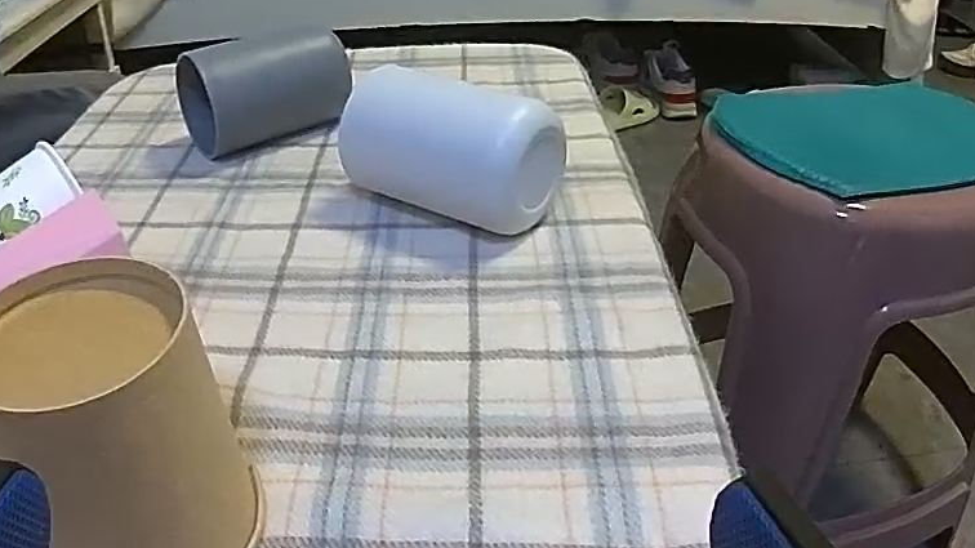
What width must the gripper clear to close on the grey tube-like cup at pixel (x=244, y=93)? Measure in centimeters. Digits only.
6.6
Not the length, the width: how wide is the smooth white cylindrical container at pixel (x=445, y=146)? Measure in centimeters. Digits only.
6.6
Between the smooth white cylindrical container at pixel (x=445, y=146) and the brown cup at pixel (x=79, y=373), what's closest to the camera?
brown cup
